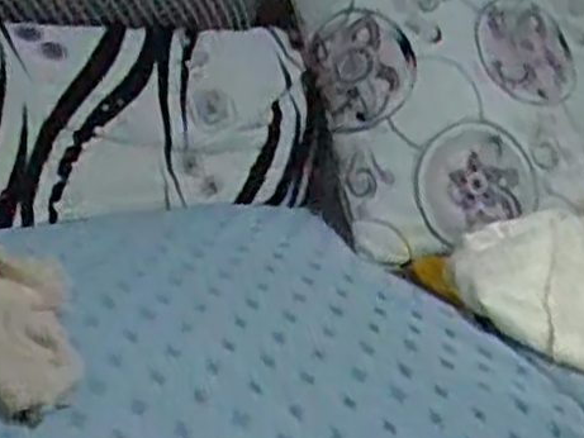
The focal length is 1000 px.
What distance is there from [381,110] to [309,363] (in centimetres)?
55.9

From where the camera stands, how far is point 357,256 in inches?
50.99

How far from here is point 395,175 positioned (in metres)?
1.430

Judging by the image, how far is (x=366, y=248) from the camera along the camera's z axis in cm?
140.2

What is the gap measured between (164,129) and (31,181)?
0.236 m

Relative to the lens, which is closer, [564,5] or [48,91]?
[48,91]

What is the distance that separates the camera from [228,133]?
1462mm

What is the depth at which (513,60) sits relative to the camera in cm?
162.3

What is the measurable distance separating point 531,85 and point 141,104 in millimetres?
579

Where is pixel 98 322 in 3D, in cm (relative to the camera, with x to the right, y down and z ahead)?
(-19.1, 10.1, 99.1)

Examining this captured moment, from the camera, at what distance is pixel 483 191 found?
1452mm

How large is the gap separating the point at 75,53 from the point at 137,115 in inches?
5.05

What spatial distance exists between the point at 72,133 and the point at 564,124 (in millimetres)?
752

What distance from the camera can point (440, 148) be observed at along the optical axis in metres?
1.413

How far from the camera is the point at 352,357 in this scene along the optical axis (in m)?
1.074

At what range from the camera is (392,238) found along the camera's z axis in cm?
140.6

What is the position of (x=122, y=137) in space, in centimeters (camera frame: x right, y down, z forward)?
(-23.0, -11.1, 135.4)

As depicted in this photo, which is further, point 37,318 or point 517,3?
point 517,3

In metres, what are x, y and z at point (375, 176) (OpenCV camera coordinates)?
(0.120, -0.061, 1.429)

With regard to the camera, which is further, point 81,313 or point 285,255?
point 285,255

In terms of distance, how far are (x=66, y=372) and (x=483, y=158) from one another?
2.501ft

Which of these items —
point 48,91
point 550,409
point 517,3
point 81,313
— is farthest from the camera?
point 517,3

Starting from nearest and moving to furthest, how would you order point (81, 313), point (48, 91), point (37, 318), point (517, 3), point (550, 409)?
point (37, 318)
point (81, 313)
point (550, 409)
point (48, 91)
point (517, 3)
